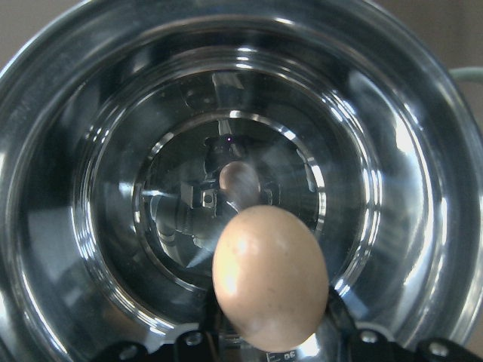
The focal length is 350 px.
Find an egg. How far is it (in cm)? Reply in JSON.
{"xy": [270, 280], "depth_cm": 12.7}
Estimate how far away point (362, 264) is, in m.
0.225
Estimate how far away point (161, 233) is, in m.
0.245
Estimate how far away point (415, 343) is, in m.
0.178
